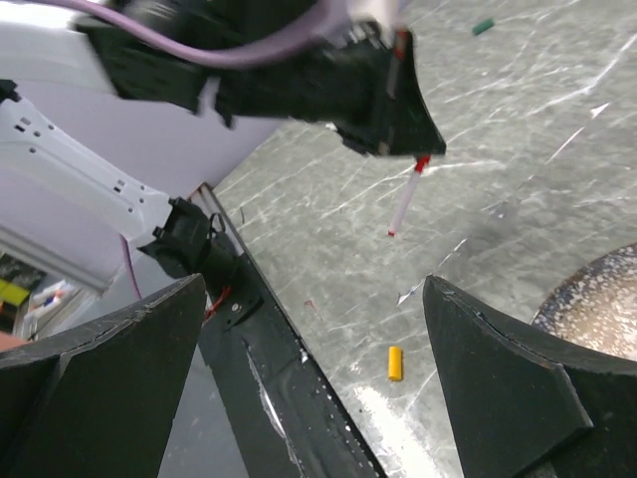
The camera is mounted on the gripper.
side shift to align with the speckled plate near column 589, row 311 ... 8.6 inches right.
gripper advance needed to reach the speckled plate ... 3.0 inches.
